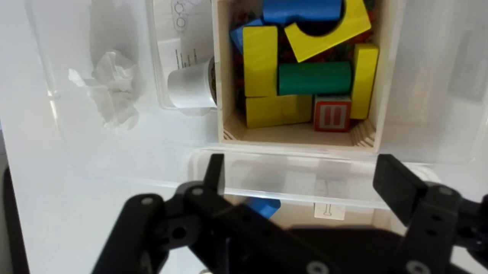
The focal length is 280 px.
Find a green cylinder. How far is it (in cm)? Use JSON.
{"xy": [314, 78], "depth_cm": 24.1}
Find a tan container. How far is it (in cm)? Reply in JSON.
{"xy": [295, 217], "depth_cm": 34.4}
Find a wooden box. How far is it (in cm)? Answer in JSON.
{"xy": [384, 91], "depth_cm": 21.0}
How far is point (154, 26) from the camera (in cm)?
27.7
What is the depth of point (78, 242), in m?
0.431
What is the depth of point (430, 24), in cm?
24.5
